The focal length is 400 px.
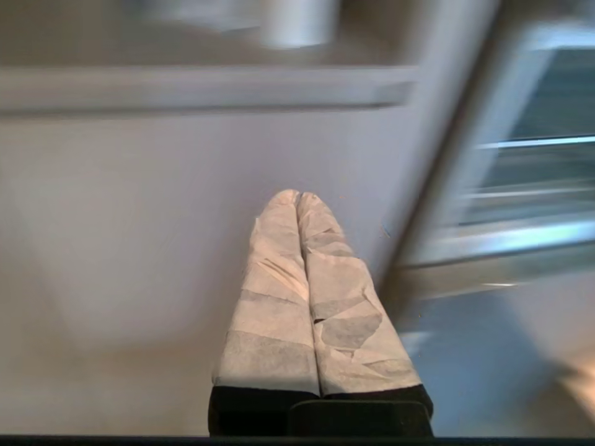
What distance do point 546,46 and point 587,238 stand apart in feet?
1.576

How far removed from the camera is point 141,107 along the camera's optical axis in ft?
1.284

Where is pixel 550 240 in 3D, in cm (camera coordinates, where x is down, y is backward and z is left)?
(3.1, -79.2, -45.4)

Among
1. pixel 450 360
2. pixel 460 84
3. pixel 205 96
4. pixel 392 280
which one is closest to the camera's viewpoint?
pixel 205 96

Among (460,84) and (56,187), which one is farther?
(460,84)

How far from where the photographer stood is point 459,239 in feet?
2.348

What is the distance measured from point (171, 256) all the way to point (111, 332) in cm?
18.1

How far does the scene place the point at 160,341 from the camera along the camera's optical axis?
0.655 meters

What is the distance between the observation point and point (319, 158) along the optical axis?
50.8cm

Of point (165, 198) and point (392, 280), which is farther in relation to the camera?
point (392, 280)

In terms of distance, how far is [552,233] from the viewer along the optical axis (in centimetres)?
78.9

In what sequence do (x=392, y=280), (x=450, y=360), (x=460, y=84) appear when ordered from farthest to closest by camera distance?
1. (x=450, y=360)
2. (x=392, y=280)
3. (x=460, y=84)

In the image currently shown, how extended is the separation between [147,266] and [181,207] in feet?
0.353

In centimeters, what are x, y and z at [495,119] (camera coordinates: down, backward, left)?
(-12.9, -53.4, -24.2)

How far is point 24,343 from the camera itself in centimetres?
55.2

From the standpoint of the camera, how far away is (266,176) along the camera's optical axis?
1.635 ft

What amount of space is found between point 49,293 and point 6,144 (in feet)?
0.730

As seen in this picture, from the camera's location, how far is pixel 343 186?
55.3cm

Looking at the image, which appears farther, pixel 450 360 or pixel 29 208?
pixel 450 360

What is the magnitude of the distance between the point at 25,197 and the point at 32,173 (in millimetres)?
32

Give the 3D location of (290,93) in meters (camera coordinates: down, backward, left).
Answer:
(-0.136, -0.434, 0.010)

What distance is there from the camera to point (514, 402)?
1.265 meters

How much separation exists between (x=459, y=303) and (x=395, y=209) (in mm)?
217
